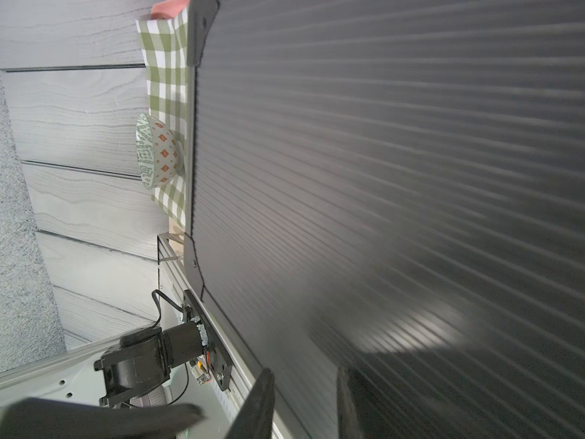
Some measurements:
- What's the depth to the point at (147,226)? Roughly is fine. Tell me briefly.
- The estimated depth of the point at (147,226) from the camera is 55 centimeters.
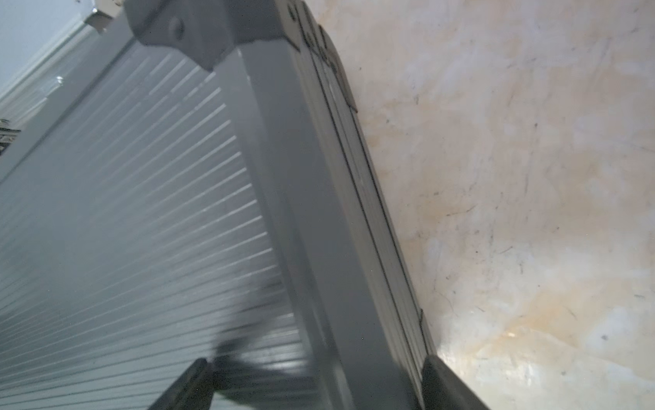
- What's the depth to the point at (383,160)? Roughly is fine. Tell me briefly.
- The estimated depth of the point at (383,160) from the camera is 16 centimeters.
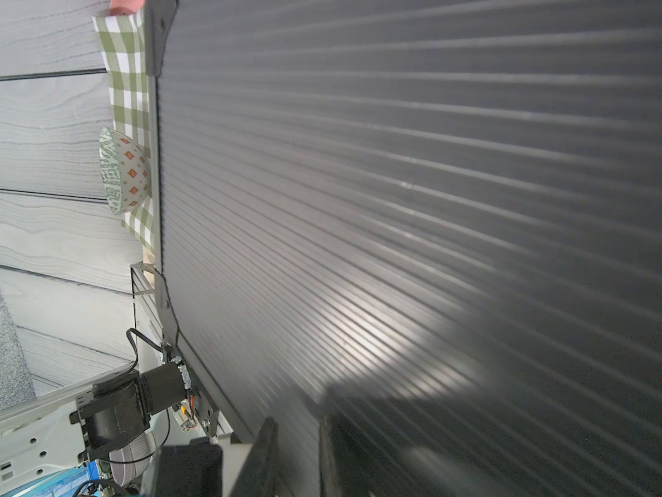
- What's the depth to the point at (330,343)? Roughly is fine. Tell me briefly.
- The estimated depth of the point at (330,343) from the camera is 9 centimeters.
